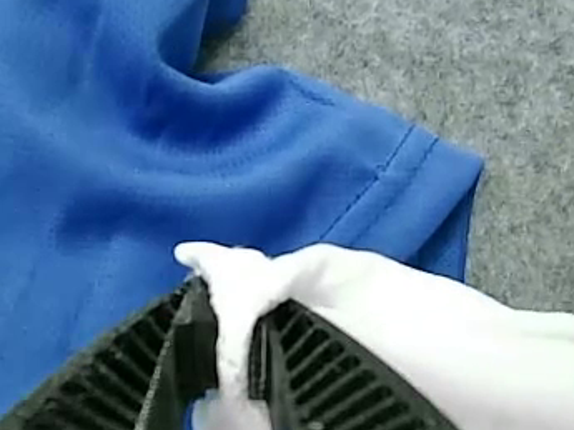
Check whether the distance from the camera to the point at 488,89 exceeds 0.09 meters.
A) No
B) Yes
B
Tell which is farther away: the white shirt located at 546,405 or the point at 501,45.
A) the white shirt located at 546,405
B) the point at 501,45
B
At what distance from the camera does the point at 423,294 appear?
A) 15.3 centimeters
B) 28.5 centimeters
A
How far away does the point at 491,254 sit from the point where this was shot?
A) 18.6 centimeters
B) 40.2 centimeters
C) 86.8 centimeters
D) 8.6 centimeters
A
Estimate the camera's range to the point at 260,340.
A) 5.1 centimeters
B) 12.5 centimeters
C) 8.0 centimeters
B
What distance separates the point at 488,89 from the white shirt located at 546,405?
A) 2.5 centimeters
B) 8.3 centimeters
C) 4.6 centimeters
B
